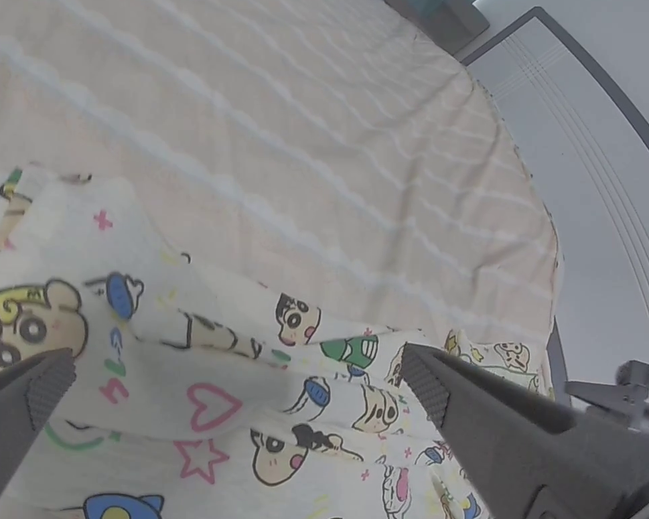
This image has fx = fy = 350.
Prompt: Is the point at (522,122) located more distant from the camera compared to the point at (292,381)? Yes or no?
Response: Yes.

Prompt: Estimate how far from the lens the point at (17,4) is. Reply in plain English.
Response: Looking through the camera, the point at (17,4) is about 5.1 inches away.

Prompt: From the camera's point of view, is the point at (18,343) more than 2 inches away? Yes or no?
Response: Yes.

Prompt: checking depth order, the point at (335,475) or the point at (384,115) nearer the camera? Reply in plain English.
Response: Checking the point at (335,475) against the point at (384,115), the one with less depth is the point at (335,475).

Prompt: If I'm looking through this camera, how far away is the point at (301,358)? Reply in plain English.
Response: The point at (301,358) lies at roughly 7.6 inches from the camera.

